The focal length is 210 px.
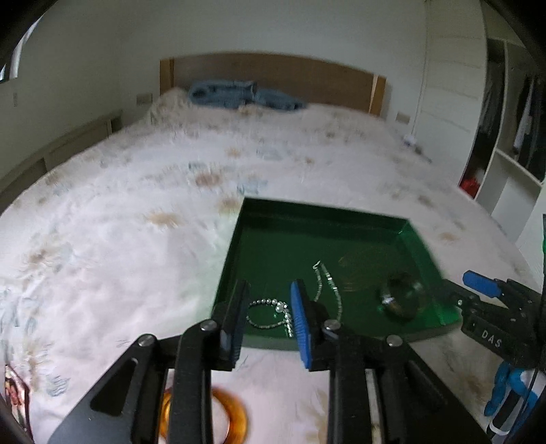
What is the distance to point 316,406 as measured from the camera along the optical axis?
13.4 cm

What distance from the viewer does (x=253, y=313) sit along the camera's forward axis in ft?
0.686

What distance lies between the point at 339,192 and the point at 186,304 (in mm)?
370

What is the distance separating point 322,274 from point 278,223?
112 millimetres

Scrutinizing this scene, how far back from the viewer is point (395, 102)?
143.0 cm

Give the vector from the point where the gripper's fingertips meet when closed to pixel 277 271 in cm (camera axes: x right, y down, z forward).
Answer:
(0.9, 1.7, 12.7)

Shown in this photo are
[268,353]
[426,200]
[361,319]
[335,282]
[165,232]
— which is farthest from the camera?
[426,200]

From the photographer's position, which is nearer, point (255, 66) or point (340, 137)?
point (340, 137)

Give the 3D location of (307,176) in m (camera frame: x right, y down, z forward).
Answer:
(0.089, -0.125, 0.481)

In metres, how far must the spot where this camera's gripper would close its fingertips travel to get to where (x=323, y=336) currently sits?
0.060

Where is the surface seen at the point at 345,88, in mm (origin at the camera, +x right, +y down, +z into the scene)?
(600, -1128, 1332)

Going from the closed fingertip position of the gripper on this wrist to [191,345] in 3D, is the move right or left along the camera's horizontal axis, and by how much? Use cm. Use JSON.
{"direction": "left", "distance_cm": 2.8}

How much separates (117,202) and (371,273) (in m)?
0.476

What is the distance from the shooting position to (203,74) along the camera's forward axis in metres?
1.235

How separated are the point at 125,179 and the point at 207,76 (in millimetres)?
1343

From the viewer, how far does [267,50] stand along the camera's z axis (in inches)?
46.18

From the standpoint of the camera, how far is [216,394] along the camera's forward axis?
13.7 centimetres

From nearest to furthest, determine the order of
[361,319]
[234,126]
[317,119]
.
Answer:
[361,319]
[234,126]
[317,119]

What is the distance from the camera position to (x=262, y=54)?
1170 millimetres

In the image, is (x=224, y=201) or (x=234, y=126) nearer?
(x=224, y=201)

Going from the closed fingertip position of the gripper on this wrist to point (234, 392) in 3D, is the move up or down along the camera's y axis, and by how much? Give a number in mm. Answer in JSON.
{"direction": "down", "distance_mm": 108}

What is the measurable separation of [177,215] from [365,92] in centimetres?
177.8

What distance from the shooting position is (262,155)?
0.574m

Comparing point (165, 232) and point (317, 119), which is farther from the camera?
point (317, 119)

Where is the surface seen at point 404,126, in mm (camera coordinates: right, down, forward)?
(1323, -1013, 1570)

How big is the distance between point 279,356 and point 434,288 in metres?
0.243

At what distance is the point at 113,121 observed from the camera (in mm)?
1293
